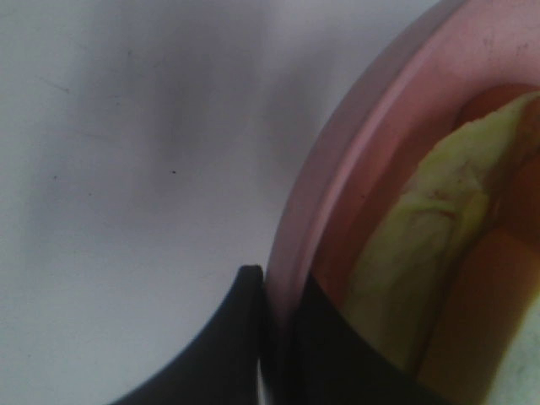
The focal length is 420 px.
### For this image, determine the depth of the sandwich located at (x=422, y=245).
11.5 cm.

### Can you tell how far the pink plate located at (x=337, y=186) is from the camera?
8.7 cm.

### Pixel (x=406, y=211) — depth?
11.6 cm.

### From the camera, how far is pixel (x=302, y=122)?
23.2 cm.

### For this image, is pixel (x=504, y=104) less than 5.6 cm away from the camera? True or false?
False.

